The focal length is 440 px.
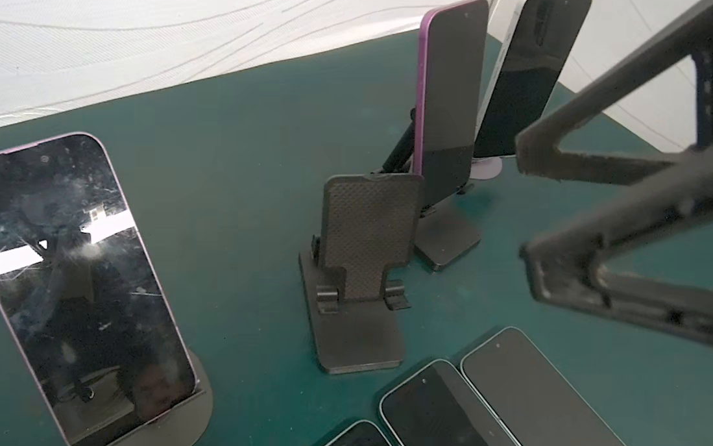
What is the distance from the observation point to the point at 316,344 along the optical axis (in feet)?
1.07

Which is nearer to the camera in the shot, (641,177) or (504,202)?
(641,177)

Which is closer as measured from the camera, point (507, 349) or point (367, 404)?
point (367, 404)

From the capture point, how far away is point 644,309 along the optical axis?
0.10 meters

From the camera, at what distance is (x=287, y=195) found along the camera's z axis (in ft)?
1.42

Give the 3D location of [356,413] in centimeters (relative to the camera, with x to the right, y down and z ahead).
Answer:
(-0.1, 12.9, 30.4)

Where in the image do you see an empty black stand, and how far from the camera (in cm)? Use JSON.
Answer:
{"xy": [361, 274], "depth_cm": 31.7}

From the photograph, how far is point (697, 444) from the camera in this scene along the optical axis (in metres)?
0.34

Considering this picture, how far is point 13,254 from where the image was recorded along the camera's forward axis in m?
0.19

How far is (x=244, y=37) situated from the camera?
1.844 feet

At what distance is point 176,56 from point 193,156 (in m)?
0.14

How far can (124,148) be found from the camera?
0.43 meters

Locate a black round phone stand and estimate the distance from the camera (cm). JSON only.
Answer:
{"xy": [164, 437], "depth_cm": 26.4}

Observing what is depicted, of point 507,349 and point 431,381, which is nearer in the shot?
point 431,381

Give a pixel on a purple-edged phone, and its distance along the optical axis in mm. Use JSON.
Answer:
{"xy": [70, 287], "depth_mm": 204}

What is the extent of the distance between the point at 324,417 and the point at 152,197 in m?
0.25

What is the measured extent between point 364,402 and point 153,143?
0.33 meters

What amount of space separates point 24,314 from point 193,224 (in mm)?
201

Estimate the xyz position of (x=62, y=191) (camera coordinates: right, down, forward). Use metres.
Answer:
(-0.146, -0.014, 0.205)

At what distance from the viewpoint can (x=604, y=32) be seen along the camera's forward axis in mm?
682
